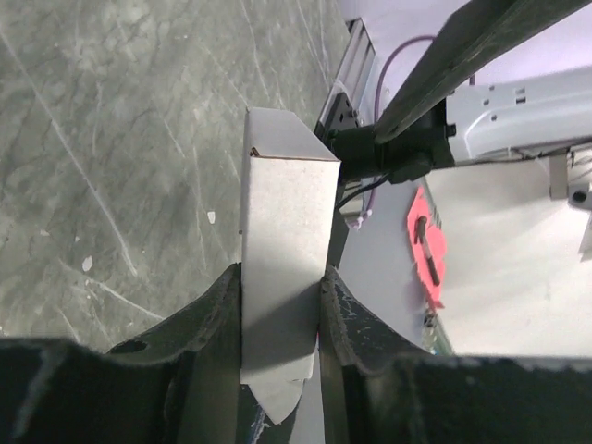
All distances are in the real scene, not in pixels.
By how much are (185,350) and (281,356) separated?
0.065m

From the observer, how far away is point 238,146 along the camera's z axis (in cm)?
35.2

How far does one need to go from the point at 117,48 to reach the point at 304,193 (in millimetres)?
213

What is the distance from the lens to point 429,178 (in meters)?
1.122

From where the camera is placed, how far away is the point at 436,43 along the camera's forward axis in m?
0.155

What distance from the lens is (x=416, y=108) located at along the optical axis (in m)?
0.139

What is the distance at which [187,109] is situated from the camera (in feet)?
1.001

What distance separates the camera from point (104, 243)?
0.779 ft

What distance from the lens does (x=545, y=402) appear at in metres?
0.031

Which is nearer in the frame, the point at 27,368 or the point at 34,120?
the point at 27,368

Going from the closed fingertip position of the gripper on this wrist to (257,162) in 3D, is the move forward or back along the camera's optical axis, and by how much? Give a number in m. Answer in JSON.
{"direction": "back", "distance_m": 0.042}

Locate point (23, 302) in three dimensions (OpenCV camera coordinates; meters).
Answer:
(-0.135, 0.040, 0.198)

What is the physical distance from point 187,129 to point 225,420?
25.1cm

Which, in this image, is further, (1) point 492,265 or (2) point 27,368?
(1) point 492,265

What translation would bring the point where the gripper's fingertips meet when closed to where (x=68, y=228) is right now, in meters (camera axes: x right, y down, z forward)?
(-0.121, -0.015, 0.071)

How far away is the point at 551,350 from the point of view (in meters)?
1.661

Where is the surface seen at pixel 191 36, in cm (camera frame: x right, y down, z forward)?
(-8.2, -14.7, 31.7)

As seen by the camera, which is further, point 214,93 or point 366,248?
point 366,248

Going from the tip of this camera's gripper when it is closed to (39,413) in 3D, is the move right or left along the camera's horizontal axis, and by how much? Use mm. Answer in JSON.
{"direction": "left", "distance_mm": 17}

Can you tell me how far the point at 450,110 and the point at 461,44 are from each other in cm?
28.8

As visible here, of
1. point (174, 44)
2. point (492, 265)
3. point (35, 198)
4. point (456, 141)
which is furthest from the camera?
point (492, 265)

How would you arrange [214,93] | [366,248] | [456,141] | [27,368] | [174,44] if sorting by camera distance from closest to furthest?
[27,368]
[174,44]
[214,93]
[456,141]
[366,248]

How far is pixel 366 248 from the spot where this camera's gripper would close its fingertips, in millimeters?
437

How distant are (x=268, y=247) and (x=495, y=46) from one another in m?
0.096

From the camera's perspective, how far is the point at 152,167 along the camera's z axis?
0.272 meters

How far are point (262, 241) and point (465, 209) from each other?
3.890ft

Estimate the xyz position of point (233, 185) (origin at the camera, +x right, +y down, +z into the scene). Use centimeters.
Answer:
(-5.3, -3.1, 34.3)
